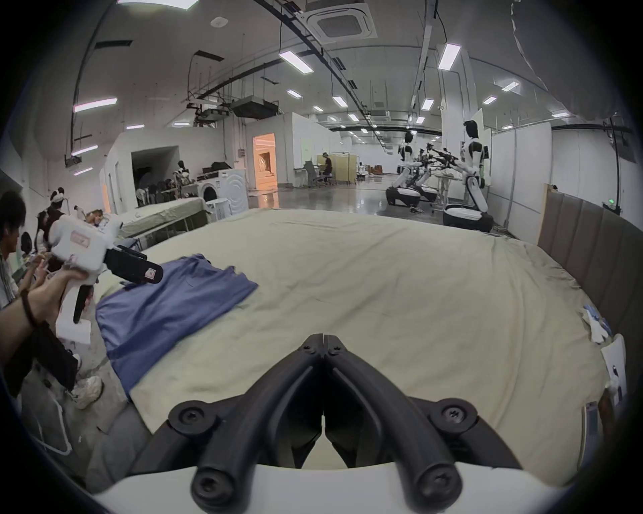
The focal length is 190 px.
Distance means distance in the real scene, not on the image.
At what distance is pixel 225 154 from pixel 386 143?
6.740 metres

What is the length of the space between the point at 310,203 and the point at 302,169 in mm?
3222

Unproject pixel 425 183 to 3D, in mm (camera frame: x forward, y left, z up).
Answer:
(4575, -2924, 2064)

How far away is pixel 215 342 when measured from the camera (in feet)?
0.882

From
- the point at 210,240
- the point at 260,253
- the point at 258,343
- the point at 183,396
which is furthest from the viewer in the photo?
the point at 210,240

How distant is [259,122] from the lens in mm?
6374

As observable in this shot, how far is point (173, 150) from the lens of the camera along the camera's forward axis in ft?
15.257

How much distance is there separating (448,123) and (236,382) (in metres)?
6.821

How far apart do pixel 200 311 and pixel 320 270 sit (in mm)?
302

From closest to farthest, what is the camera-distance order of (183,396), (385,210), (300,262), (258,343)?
(183,396)
(258,343)
(300,262)
(385,210)

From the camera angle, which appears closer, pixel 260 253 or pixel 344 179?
pixel 260 253

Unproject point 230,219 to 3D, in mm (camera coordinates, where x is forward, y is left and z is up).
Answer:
(1069, 558, 230)

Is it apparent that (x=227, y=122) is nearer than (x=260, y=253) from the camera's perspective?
No

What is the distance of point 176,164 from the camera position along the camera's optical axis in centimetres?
486.8

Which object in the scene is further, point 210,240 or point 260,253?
point 210,240

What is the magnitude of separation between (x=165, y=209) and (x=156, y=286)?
4.826 feet

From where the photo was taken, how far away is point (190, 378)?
19.9 centimetres

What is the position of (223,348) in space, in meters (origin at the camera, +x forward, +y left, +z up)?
(0.261, 0.159, -0.148)

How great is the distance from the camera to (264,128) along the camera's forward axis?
21.154 feet

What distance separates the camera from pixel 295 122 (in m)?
6.183

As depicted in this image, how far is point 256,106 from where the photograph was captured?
201.32 inches

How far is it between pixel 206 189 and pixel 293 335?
2933mm

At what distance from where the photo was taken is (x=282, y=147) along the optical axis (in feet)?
21.812
